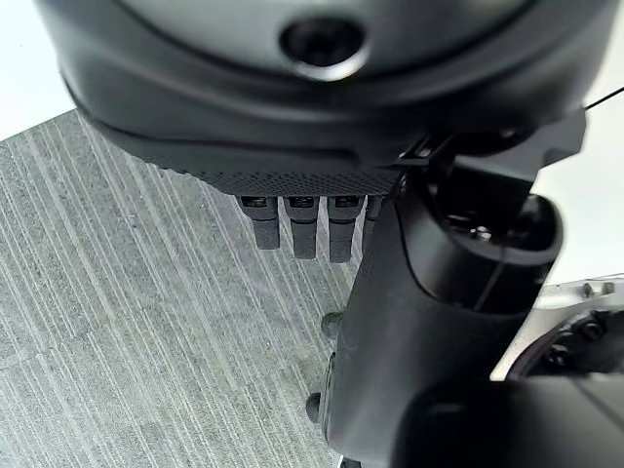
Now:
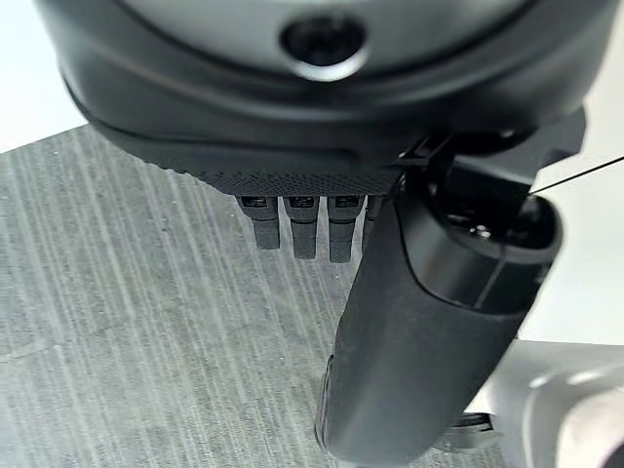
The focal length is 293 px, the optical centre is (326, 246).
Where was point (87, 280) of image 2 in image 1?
[60, 285]
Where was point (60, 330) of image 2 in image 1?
[40, 338]
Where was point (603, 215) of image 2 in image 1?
[559, 172]
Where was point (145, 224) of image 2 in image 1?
[114, 222]
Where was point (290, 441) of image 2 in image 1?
[283, 420]
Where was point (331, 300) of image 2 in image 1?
[311, 282]
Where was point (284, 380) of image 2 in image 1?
[272, 364]
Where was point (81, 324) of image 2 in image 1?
[60, 330]
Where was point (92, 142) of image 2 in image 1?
[48, 142]
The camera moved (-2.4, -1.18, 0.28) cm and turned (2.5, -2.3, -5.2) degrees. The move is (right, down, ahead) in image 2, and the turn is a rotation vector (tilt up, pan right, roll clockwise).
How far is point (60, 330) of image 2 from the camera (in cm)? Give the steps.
In image 1: (40, 338)
Lens distortion: small
Corrected for the turn = (40, 338) rotated by (-2.5, 2.3, 5.2) degrees = (51, 323)
Parallax in x = 51 − 60 = -9 px, too small to triangulate
Estimated depth ≈ 57.1 cm
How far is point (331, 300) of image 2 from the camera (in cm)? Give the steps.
In image 1: (311, 282)
Lens distortion: small
Corrected for the turn = (311, 282) rotated by (-2.5, 2.3, 5.2) degrees = (319, 294)
Parallax in x = 319 − 331 = -12 px
Pixels from centre = 319 − 326 = -7 px
Depth = (focal length × move right − pixels from centre × move ahead) ÷ parallax = (293 × (-2.4) − (-7) × 0.28) ÷ (-12) = (-703.2 − (-1.96)) ÷ (-12) = -701.24 ÷ (-12) = 58.4 cm
